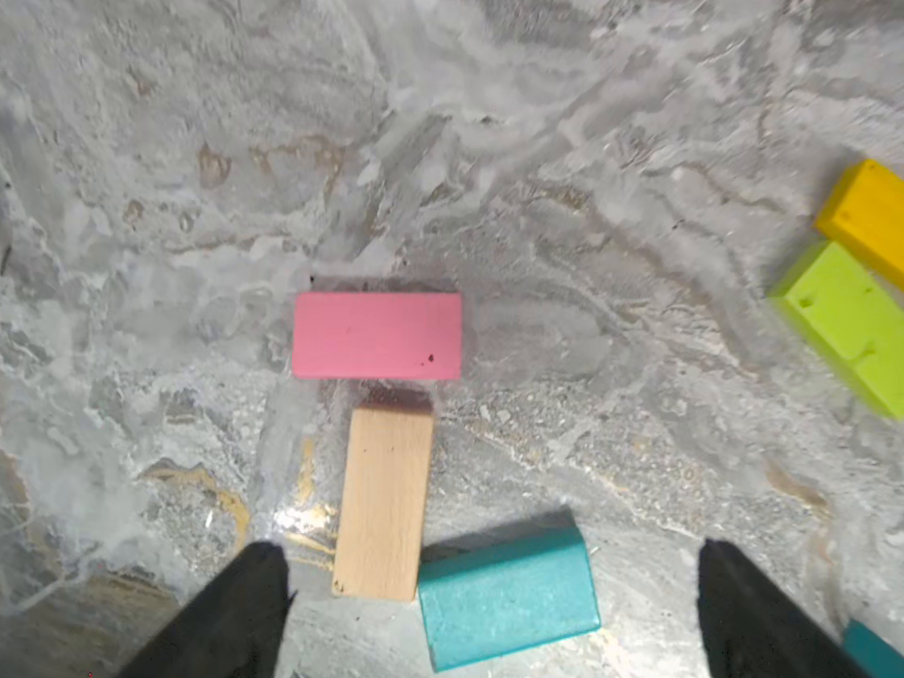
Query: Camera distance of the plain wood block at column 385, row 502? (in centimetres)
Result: 19.3 centimetres.
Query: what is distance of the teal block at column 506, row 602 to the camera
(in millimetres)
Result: 194 millimetres.
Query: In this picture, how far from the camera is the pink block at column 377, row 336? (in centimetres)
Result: 19.9 centimetres.
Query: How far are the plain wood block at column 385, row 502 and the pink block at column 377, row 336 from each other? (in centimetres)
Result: 5.5 centimetres.
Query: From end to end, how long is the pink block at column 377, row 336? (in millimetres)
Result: 61 millimetres.
